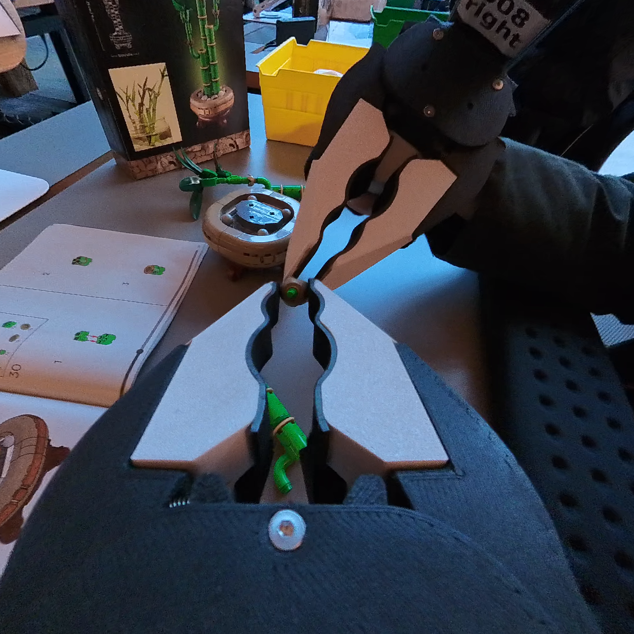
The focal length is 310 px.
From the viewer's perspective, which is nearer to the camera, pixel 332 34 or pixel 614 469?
pixel 614 469

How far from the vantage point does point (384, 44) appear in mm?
704

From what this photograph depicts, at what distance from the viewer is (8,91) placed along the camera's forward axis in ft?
6.475

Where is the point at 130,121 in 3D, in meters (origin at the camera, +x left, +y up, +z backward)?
(0.225, 0.234, -0.354)

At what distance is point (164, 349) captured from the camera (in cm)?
24.9

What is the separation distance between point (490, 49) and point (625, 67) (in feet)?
3.200

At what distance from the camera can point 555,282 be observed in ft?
0.960

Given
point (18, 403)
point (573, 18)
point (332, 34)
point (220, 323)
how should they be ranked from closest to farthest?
point (220, 323) < point (18, 403) < point (573, 18) < point (332, 34)

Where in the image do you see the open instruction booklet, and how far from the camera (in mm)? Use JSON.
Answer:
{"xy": [84, 302], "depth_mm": 262}

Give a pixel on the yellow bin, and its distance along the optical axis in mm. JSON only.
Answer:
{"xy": [298, 92], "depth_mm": 454}

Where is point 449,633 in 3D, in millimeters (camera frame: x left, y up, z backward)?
(-17, -41, -42)

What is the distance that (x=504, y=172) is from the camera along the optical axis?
0.250 meters

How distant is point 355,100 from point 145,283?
0.787ft

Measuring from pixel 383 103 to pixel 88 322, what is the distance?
0.863 feet

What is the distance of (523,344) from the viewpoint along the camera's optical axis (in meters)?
0.271

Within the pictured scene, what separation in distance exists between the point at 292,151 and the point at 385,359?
503 millimetres

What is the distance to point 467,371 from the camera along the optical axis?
0.900 feet

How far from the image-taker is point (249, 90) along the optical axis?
2.310 ft

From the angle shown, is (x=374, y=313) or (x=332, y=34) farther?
(x=332, y=34)
